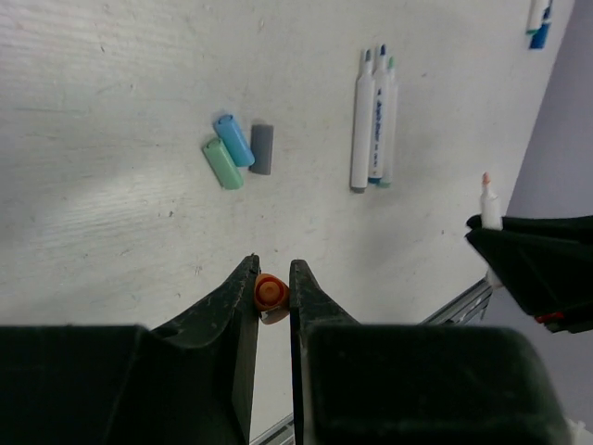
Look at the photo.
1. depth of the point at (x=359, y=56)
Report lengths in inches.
Around 10.6 inches.
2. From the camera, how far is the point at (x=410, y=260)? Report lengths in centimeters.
Around 45.6 centimeters.
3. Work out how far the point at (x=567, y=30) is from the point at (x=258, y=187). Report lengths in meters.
Around 0.667 meters.
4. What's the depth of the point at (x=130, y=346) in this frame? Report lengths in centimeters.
Around 3.7 centimeters.
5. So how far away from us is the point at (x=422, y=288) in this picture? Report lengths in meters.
Around 0.520 meters.
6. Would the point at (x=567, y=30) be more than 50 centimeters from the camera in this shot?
Yes.
